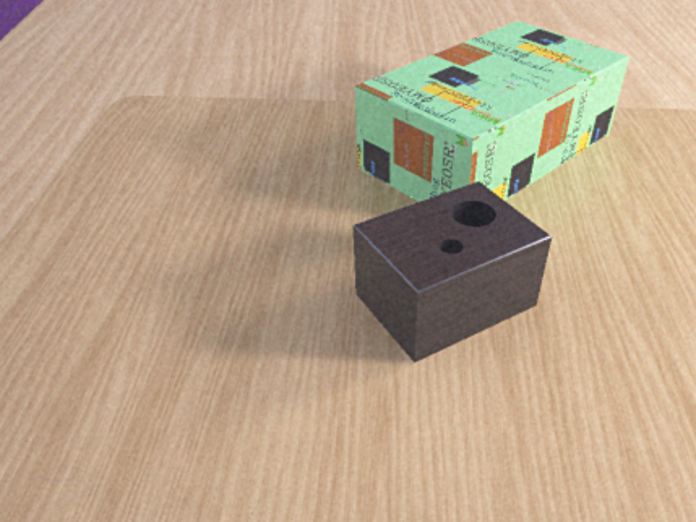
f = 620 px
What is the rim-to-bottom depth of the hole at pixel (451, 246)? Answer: 0.5 centimetres
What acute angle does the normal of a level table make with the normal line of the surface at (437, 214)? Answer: 0 deg
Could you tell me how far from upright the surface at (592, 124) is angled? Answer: 0 deg
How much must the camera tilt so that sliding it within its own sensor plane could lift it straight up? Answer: 39 deg
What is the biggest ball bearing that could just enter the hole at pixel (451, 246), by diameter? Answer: 0.9 centimetres
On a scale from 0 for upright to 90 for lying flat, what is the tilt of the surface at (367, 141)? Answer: 0 deg
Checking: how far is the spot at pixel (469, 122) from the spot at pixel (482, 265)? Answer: 9.0 centimetres
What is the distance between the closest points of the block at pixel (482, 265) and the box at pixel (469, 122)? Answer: 1.6 centimetres
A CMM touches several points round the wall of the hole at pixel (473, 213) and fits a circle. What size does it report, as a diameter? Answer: 1.8 centimetres
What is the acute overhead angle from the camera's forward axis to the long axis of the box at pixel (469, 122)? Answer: 50 deg
